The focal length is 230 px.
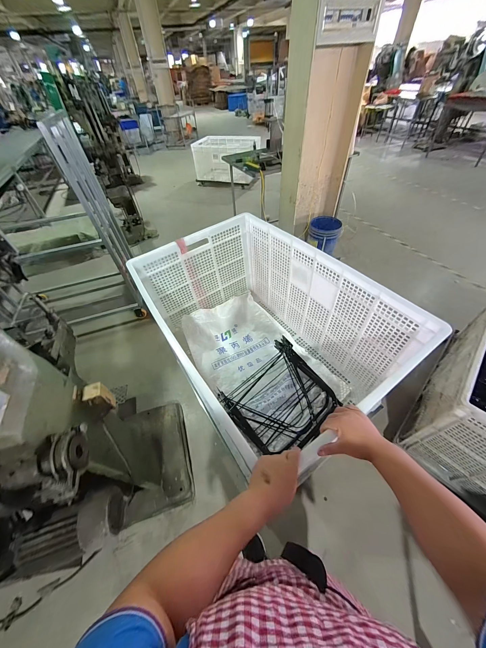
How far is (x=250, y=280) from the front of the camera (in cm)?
141.6

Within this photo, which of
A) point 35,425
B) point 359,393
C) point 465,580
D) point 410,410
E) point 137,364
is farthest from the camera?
point 137,364

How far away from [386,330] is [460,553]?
604 millimetres

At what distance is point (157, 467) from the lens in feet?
3.52

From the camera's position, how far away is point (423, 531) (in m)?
0.34

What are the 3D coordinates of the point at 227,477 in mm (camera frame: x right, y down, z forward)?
(-76, 762, 1136)

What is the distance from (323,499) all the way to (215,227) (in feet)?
4.50

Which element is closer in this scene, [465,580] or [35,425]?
[465,580]

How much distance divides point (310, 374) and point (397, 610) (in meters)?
0.88

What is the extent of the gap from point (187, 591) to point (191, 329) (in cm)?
97.5

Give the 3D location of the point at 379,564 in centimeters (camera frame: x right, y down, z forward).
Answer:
(53.7, 94.9, 90.4)

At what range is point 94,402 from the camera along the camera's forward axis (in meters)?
0.67

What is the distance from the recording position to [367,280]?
2.567 feet

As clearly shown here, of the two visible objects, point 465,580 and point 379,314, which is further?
point 379,314

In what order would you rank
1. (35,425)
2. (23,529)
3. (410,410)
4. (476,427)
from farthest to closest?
(410,410) → (476,427) → (23,529) → (35,425)

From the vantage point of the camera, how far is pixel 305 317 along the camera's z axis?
1.16 metres

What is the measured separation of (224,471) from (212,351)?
0.60 metres

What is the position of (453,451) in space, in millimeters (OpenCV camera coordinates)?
(828, 503, 903)

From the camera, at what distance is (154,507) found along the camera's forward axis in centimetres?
99.5

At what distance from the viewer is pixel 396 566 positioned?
87.9cm

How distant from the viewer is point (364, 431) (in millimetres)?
443

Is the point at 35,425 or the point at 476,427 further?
the point at 476,427

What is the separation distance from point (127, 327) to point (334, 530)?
1.72 metres
